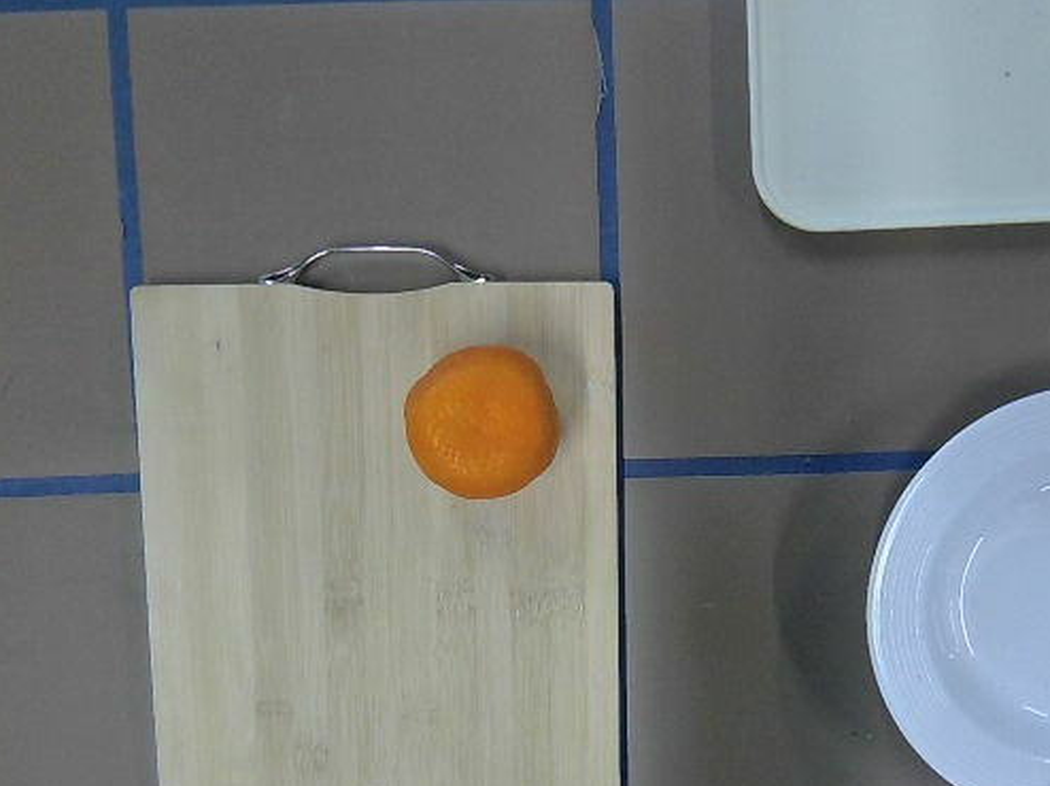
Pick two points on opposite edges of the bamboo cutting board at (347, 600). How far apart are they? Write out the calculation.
Real size: about 24.0 cm
Edges: (149, 604), (617, 596)
Apparent size = sqrt((617 - 149)^2 + (604 - 596)^2) = 468 px
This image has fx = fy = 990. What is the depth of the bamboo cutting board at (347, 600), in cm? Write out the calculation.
Distance from the camera = focal length * real size / apparent size = 990 * 24.0 / 468 = 50.8 cm
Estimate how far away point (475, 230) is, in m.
0.499
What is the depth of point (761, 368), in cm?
50.8
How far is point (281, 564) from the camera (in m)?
0.504
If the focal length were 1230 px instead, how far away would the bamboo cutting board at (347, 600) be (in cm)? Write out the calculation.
Distance from the camera = focal length * real size / apparent size = 1230 * 24.0 / 468 = 63.1 cm
